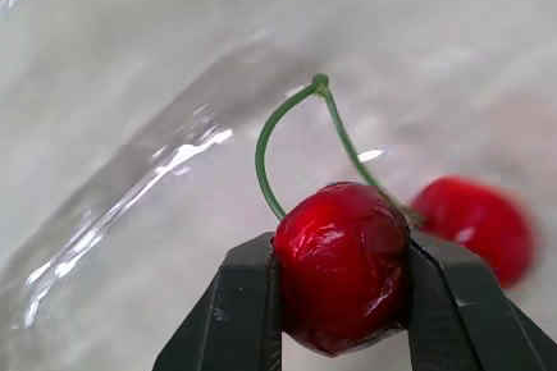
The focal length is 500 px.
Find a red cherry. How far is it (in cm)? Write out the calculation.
Position in the image: (339, 244)
Endpoints: (335, 184), (354, 348)
Span in the image = sqrt((354 - 335)**2 + (348 - 184)**2) = 165 px
Real span ~ 2.9 cm
Distance = focal length * real span / span in the image = 500 * 2.9 / 165 = 8.8 cm
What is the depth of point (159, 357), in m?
0.065
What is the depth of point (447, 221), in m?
0.127
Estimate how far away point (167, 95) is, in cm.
15.5
